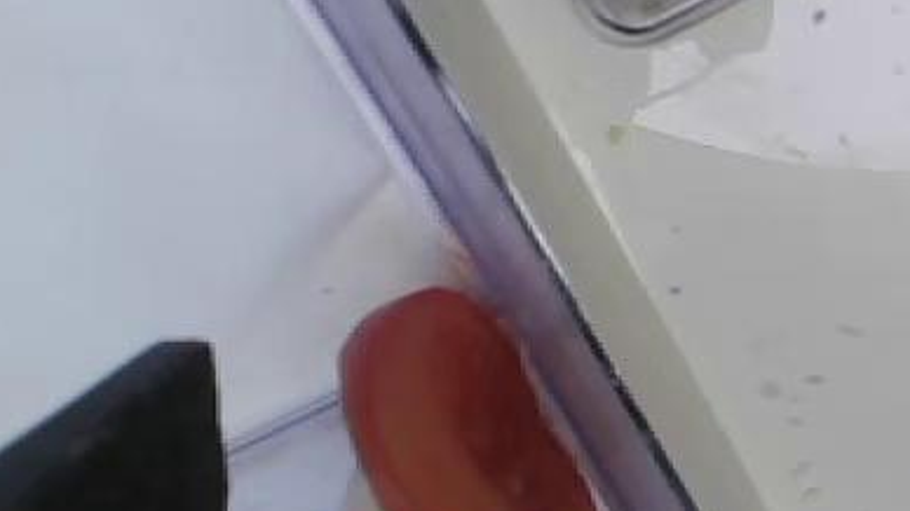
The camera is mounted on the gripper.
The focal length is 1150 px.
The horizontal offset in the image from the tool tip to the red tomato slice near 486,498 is 0.6in left.
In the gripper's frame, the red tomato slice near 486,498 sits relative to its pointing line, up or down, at 2.0in down.
